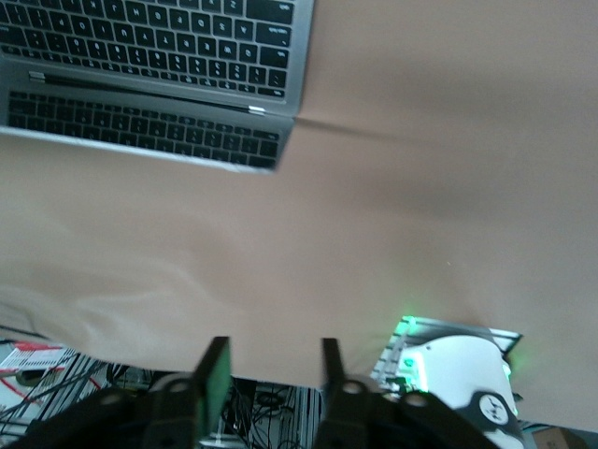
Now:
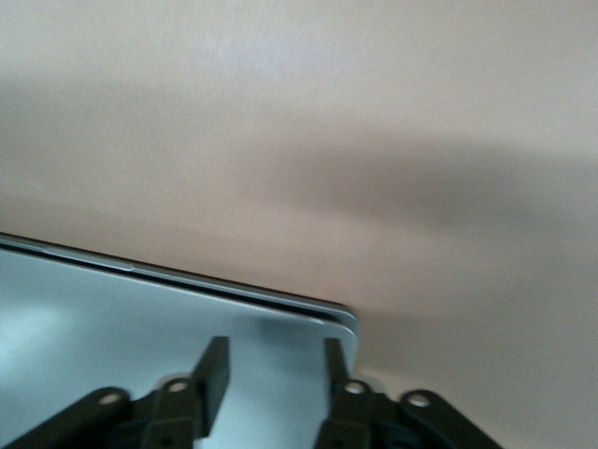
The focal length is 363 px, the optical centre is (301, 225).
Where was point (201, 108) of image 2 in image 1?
out of view
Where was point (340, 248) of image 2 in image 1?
out of view
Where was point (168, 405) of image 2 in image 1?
on the gripper
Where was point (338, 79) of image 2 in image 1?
out of view
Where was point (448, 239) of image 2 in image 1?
out of view
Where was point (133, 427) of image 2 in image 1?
on the gripper
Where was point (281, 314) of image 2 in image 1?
out of view
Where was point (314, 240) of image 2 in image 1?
out of view
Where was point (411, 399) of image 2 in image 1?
on the gripper
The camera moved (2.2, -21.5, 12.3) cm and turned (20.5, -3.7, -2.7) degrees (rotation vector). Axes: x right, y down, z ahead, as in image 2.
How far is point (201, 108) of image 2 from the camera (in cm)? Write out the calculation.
Same point in image 1: out of view, so can't triangulate
Depth by eye ≈ 17.1 cm
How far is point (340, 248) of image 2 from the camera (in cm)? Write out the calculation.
Same point in image 1: out of view, so can't triangulate
Depth by eye ≈ 18.3 cm
